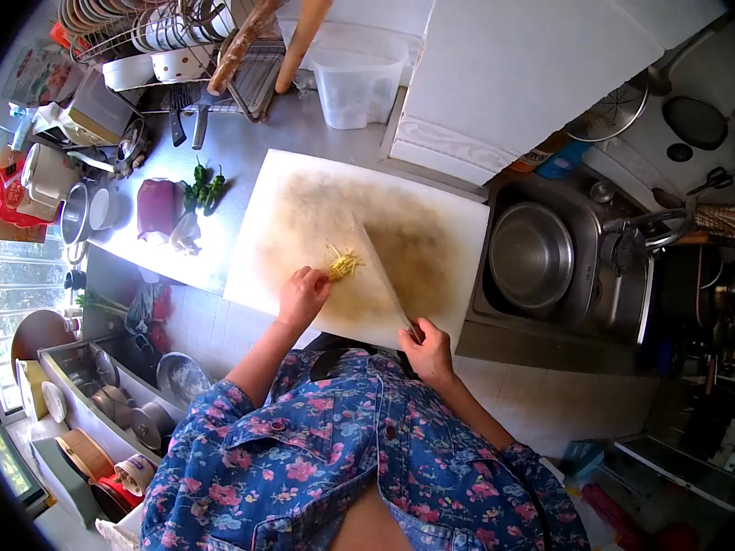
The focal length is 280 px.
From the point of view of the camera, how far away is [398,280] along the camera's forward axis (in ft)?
1.756

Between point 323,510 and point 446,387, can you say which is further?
point 446,387

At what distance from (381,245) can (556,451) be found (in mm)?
1927

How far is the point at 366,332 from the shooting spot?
557 millimetres

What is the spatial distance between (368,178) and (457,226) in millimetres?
208

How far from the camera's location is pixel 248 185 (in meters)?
0.565

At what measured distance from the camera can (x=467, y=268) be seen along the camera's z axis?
0.559 meters

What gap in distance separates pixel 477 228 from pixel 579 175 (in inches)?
15.22

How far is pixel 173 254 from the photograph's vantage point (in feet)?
1.835

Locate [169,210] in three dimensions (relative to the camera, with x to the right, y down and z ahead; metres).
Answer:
(-0.475, -0.148, 0.538)

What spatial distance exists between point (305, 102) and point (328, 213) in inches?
12.49

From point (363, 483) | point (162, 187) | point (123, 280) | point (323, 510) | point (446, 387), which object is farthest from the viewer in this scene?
point (123, 280)

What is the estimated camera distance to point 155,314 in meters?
1.272

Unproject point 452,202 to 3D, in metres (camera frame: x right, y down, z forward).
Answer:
(0.176, -0.153, 0.559)

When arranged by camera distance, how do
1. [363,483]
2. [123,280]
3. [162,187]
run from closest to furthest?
[363,483], [162,187], [123,280]

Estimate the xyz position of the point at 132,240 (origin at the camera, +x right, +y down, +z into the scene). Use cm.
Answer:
(-63.6, -8.7, 56.1)

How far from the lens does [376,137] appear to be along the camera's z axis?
58.3 centimetres

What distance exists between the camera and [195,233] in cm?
56.7

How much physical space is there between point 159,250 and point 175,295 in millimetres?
1002

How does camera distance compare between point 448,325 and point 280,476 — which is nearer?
point 280,476

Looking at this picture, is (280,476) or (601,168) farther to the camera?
(601,168)

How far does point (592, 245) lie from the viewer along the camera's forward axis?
0.636 m

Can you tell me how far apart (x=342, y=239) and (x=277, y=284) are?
0.159m
